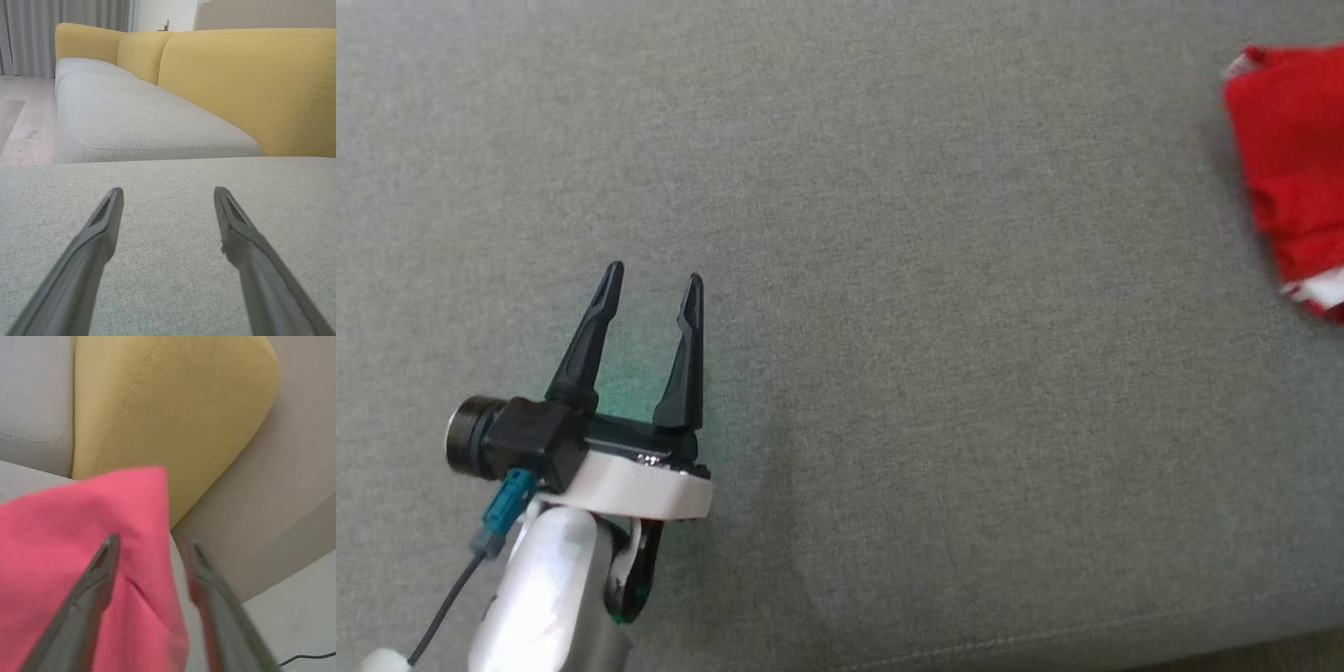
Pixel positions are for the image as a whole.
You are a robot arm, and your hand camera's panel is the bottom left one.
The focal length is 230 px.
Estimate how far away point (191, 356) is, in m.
0.334
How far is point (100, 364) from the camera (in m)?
0.467
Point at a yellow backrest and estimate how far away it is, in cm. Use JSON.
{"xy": [166, 405], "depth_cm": 37.6}
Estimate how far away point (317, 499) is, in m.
0.365
